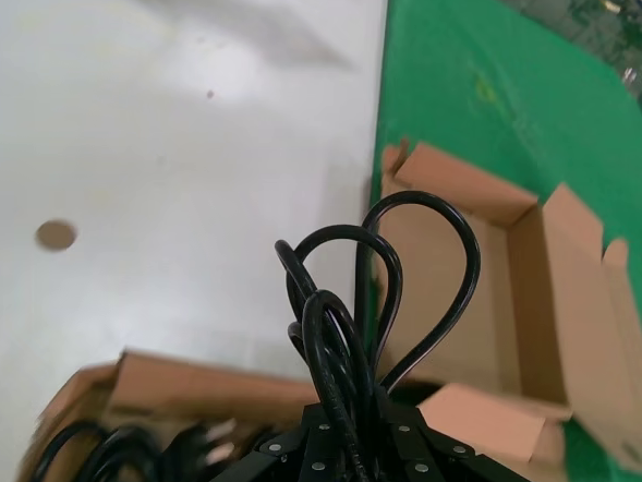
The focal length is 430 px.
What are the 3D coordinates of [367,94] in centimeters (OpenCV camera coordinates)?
(6.0, -18.7, 54.6)

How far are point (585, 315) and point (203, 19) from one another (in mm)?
571

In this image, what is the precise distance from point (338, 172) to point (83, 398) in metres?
0.31

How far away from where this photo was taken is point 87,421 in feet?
0.86

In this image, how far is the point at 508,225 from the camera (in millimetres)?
524

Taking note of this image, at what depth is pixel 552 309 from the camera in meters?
0.44

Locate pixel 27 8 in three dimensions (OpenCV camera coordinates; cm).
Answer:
(-27.6, -21.9, 40.7)

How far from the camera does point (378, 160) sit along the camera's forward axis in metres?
0.49

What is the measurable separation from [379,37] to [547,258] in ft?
1.26

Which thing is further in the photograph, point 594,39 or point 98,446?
point 594,39

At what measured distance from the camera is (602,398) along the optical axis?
45.0 cm

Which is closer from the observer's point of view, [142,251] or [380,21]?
[142,251]

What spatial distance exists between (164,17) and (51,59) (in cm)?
13.0

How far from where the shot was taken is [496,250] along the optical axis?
1.664 ft

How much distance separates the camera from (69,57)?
40.1cm

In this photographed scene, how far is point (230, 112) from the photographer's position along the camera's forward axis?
447mm

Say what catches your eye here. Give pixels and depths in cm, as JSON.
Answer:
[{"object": "empty box", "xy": [524, 310], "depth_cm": 46.3}]

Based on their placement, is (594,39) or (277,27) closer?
(277,27)
